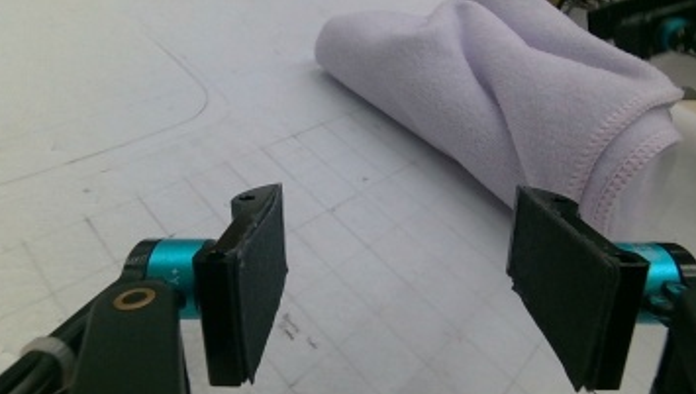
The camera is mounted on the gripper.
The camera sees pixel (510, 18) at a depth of 21.8 cm.
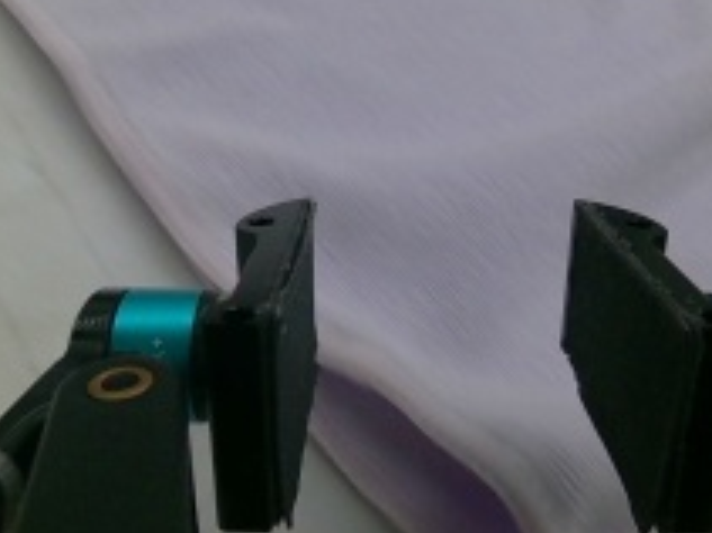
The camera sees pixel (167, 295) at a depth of 8.2 cm.
